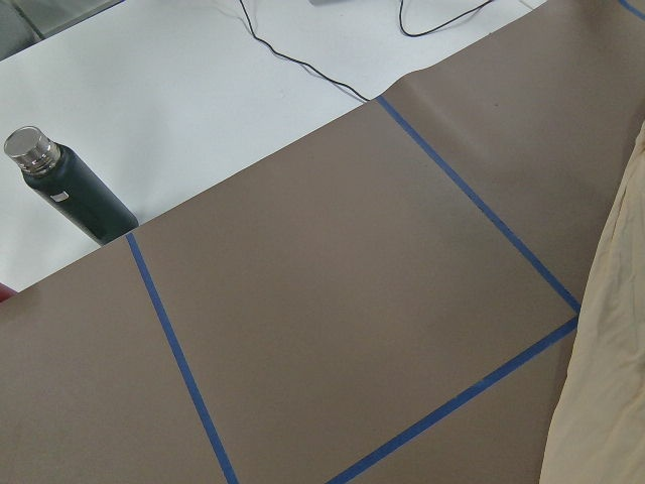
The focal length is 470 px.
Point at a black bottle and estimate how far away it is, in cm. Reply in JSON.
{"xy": [52, 168], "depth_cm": 58.0}
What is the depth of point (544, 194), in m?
0.57
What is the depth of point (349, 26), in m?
0.92
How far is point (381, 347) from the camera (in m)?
0.51
